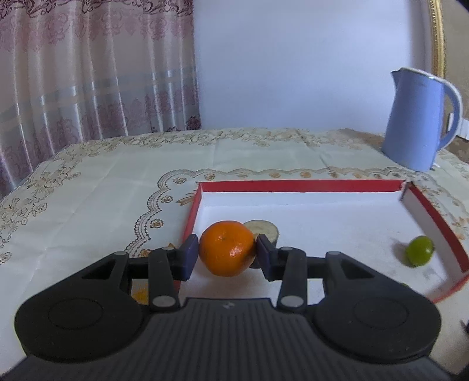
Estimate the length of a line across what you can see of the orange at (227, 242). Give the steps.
Real size ≈ 3.9 cm
Endpoints: (227, 220), (227, 276)
Size in the image = 276 - 220 = 56 px
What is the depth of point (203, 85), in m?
1.163
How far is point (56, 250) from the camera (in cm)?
20.4
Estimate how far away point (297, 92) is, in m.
0.991
